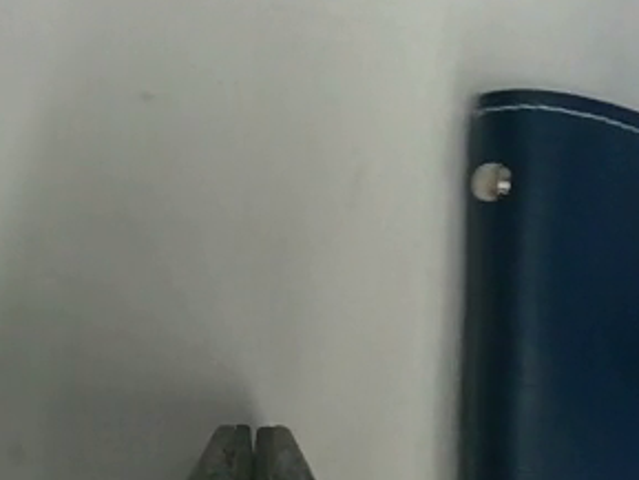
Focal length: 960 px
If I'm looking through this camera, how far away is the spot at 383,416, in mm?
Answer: The spot at 383,416 sits about 164mm away.
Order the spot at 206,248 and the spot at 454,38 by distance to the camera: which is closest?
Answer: Pretty sure it's the spot at 206,248.
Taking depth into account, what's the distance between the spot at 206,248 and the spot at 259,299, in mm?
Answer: Straight line: 12mm.
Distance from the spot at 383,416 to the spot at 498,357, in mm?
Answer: Approximately 22mm.
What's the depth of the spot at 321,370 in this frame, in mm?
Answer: I'd estimate 160mm.
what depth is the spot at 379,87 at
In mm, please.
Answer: I'd say 171mm.
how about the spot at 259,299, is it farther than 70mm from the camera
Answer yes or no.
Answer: Yes
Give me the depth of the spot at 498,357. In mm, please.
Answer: 162mm, roughly.
